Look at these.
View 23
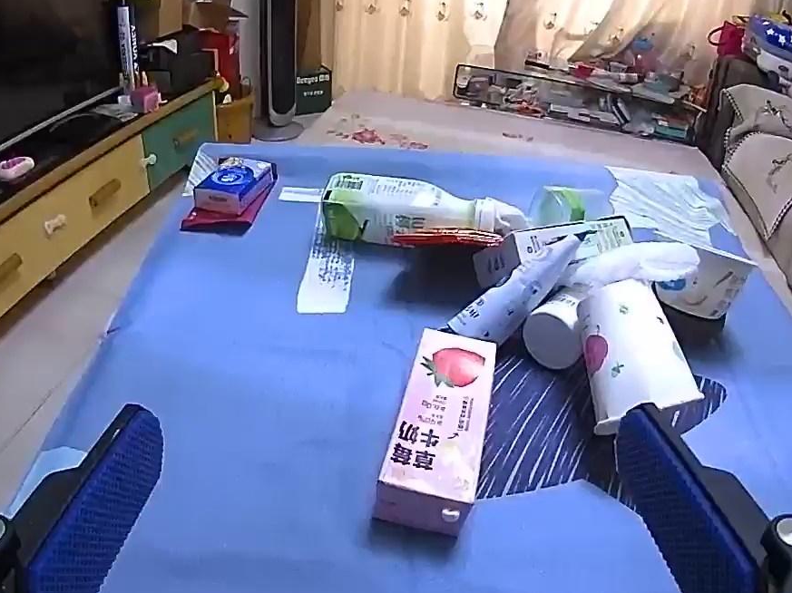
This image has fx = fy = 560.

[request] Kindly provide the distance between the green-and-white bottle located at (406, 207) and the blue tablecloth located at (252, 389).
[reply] 204 mm
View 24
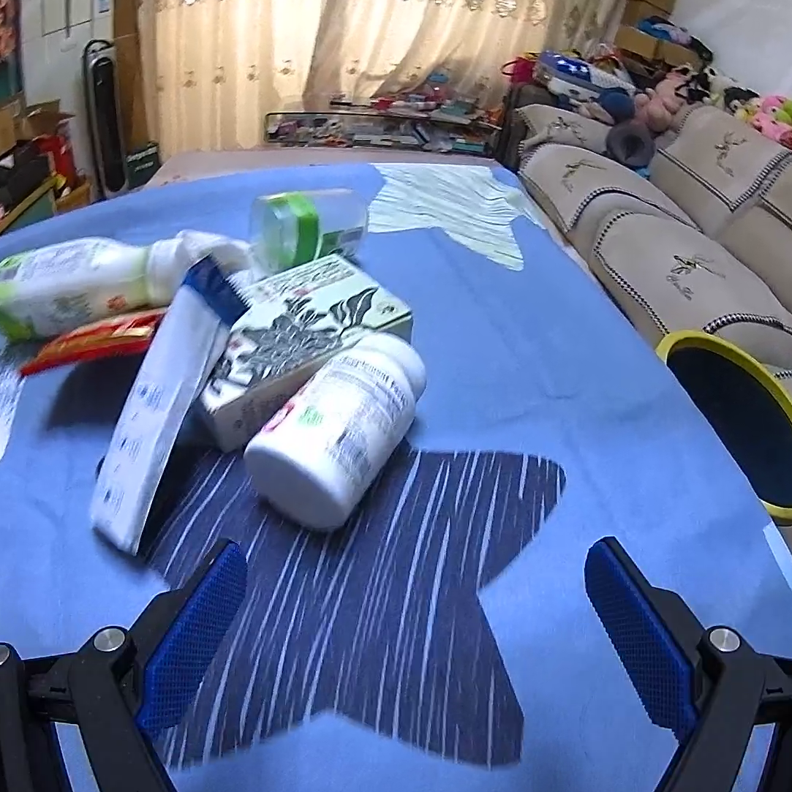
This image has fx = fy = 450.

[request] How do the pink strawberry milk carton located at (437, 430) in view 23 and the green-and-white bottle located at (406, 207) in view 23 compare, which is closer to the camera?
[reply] the pink strawberry milk carton
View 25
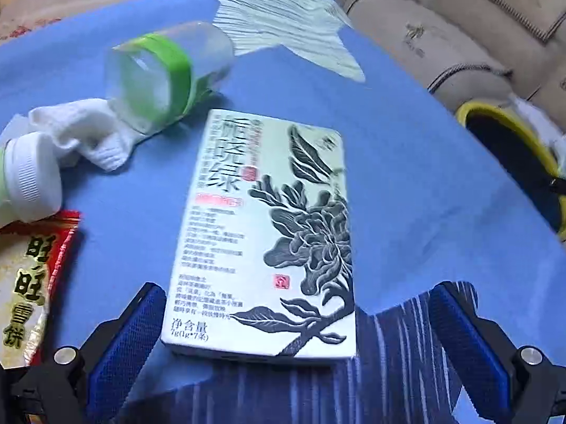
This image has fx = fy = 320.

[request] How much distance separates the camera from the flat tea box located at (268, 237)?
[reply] 127 mm
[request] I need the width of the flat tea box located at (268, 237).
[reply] 69 mm
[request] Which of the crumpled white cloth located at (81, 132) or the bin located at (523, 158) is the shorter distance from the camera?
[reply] the crumpled white cloth
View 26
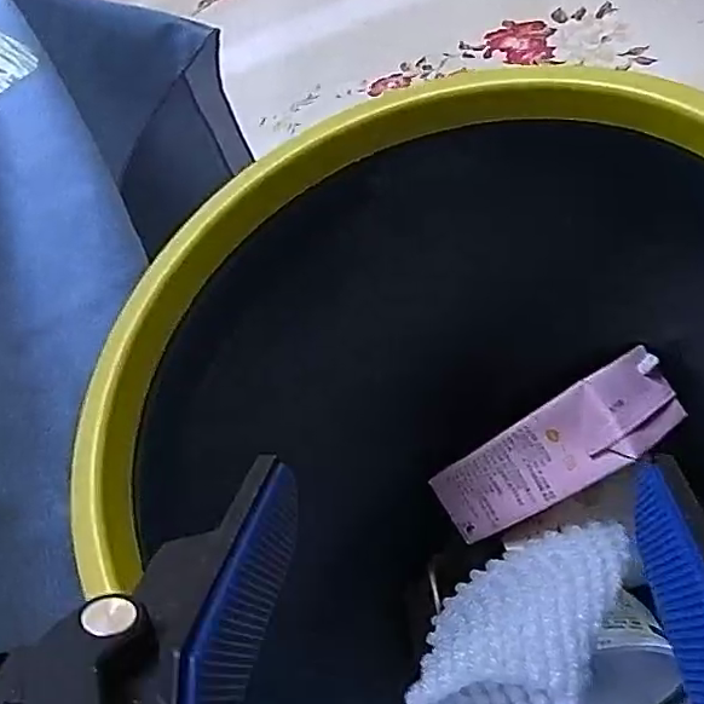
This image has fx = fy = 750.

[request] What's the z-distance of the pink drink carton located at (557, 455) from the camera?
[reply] 301 mm
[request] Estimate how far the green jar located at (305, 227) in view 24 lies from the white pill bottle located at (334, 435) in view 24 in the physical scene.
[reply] 163 mm
